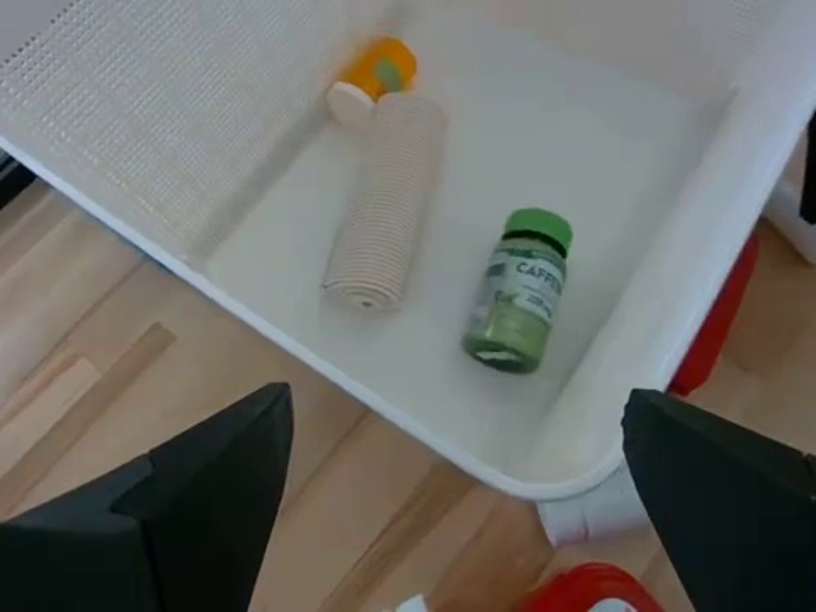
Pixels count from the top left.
### Left or right: where is the green bottle relative to the jaws?
right

### Would the beige roll remain out ahead of the end effector after it moves 700 mm forward?
no

### Approach-axis distance from fingertips to the green bottle, please. Give it in mm.
223

### Is the beige roll leftward or rightward of the gripper?
left

